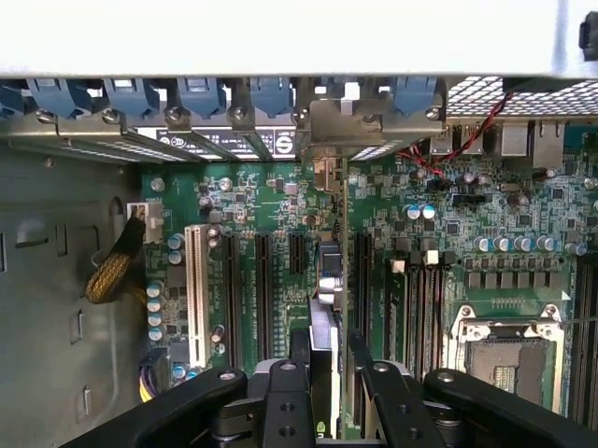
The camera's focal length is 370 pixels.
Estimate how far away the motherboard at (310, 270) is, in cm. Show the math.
True size ≈ 27.7 cm
Edges: (147, 270), (587, 270)
Size in pixels = 587 − 147 = 440 px
Distance from the camera = focal length × true size ÷ size in pixels = 370 × 27.7 ÷ 440 = 23.3 cm
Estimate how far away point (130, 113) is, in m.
0.107
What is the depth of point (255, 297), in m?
0.232
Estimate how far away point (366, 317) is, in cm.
23.2
